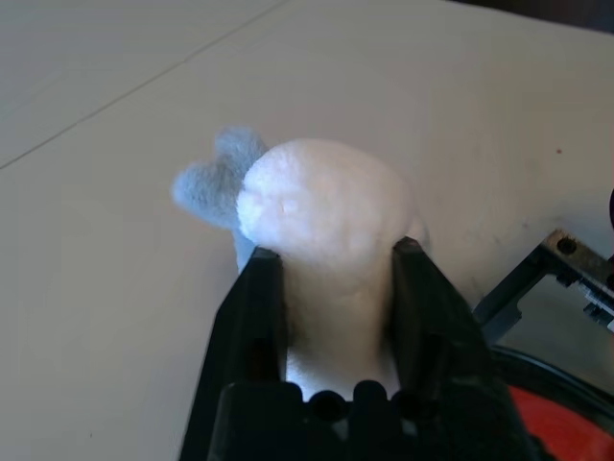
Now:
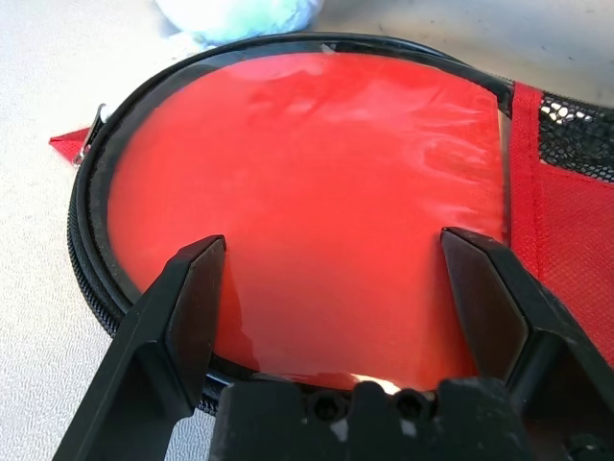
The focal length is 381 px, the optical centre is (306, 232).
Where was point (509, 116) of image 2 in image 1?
out of view
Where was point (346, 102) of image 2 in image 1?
hidden
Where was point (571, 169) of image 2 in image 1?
out of view
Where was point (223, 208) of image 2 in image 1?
out of view
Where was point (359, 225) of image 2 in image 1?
out of view
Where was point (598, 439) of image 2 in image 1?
on the gripper
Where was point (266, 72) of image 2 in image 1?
hidden
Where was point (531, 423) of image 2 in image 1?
on the gripper
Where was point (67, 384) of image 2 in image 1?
out of view
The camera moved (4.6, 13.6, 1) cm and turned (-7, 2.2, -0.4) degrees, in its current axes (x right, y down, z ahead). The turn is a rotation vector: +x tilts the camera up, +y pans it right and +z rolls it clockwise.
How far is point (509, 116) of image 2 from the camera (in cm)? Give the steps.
Same point in image 1: out of view, so can't triangulate
Depth by eye ≈ 16.4 cm
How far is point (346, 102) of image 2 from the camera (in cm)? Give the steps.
Same point in image 1: hidden, so can't triangulate
Depth by eye ≈ 17.5 cm
